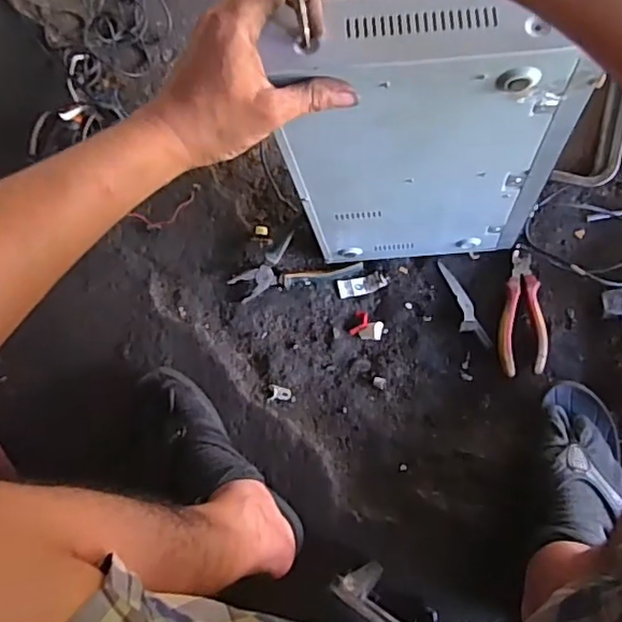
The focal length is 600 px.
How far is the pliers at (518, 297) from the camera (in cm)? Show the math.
Opposite edges: (516, 248), (516, 376)
Actual size across the line of sight ≈ 16.9 cm
Apparent size = 376 − 248 = 128 px
Distance = focal length × actual size ÷ apparent size = 600 × 16.9 ÷ 128 = 79.2 cm
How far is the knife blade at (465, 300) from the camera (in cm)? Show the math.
Opposite edges: (443, 262), (484, 347)
Actual size across the line of sight ≈ 12.7 cm
Apparent size = √((484 − 443)² + (347 − 262)²) = 94 px
Distance = focal length × actual size ÷ apparent size = 600 × 12.7 ÷ 94 = 81.1 cm
